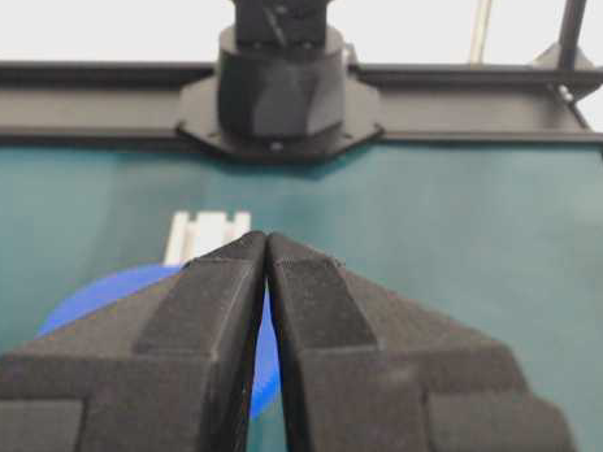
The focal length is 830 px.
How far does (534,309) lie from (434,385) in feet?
1.859

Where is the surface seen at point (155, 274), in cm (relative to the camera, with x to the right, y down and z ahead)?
(-10.3, 3.4, 58.1)

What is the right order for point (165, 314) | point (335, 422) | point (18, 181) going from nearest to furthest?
point (335, 422)
point (165, 314)
point (18, 181)

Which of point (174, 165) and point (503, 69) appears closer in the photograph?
point (174, 165)

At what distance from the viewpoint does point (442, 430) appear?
0.078 m

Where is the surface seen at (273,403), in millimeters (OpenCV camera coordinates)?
(-18, 115, 538)

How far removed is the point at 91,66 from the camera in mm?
987

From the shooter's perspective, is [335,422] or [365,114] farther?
[365,114]

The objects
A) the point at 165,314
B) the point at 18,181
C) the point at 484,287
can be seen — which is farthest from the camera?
the point at 18,181

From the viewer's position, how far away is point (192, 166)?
2.659ft

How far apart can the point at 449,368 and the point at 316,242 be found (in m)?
0.612

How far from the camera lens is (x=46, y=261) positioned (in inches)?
26.29

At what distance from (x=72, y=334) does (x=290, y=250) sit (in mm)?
51

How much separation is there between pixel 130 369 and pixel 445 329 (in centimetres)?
3.9

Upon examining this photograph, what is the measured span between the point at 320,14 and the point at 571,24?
376 millimetres

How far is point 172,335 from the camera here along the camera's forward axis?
0.103m

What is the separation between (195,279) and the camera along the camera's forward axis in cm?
12.6

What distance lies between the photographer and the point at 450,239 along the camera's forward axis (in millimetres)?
709

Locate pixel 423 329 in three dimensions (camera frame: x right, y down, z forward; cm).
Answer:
(1.5, 1.3, 10.3)

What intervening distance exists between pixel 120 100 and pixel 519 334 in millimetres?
543

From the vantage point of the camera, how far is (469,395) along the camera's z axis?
8.3 cm

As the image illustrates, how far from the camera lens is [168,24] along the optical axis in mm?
1212

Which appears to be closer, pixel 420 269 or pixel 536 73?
pixel 420 269
